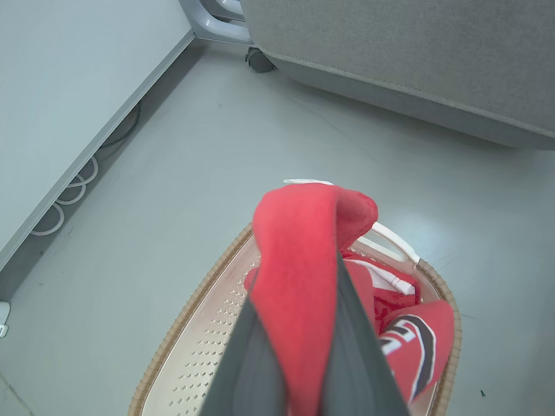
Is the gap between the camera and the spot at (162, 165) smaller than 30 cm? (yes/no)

no

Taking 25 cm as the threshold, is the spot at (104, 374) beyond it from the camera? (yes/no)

yes

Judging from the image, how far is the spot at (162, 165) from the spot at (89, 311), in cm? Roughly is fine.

28

